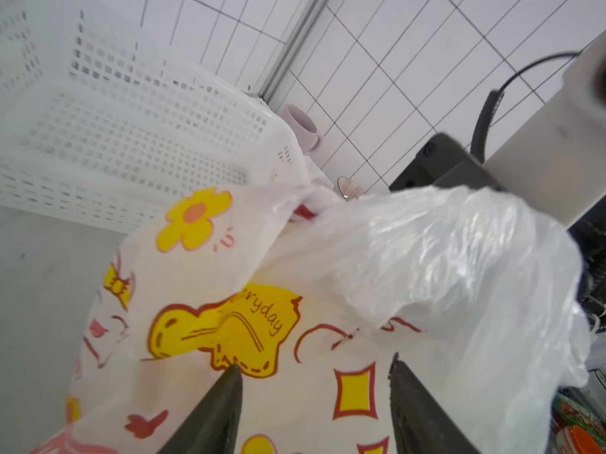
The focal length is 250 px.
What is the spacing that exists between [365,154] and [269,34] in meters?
0.36

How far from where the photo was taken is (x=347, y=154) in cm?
72.5

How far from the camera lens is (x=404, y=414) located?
77 mm

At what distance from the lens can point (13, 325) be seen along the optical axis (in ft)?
0.63

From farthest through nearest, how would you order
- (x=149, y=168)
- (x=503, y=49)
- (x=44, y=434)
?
1. (x=503, y=49)
2. (x=149, y=168)
3. (x=44, y=434)

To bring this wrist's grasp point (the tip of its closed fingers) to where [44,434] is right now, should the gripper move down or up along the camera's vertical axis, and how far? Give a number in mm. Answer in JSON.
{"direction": "down", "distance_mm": 79}

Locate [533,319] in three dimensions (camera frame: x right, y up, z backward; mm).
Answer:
(87, -33, -95)

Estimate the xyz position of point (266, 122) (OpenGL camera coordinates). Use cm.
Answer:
(-6.3, 17.2, -44.8)

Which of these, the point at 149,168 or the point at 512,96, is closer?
the point at 149,168

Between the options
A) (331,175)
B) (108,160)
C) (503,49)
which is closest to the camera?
(108,160)

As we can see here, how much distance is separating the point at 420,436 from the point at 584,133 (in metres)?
0.14

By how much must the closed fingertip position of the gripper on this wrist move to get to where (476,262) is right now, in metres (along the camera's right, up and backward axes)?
(0.064, 0.038, -0.001)

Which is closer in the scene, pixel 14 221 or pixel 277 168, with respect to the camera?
pixel 14 221

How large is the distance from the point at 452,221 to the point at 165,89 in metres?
0.43

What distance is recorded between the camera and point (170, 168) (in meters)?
0.37

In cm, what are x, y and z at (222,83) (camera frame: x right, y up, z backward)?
(-12.4, 21.0, -40.0)

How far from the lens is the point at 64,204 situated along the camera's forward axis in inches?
9.00

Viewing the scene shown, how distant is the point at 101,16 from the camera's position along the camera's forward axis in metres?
0.32

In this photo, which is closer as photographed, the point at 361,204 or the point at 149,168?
the point at 361,204

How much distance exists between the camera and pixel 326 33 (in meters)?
0.66

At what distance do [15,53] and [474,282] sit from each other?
0.41m

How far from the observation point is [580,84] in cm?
10.3

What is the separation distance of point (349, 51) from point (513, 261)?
701 mm

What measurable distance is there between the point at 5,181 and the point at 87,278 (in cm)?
9.5

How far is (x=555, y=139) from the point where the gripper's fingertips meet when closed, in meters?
0.15

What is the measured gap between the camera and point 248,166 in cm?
48.1

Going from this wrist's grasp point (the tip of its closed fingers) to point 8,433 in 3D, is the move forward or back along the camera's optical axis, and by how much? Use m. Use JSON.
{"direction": "forward", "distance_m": 0.070}
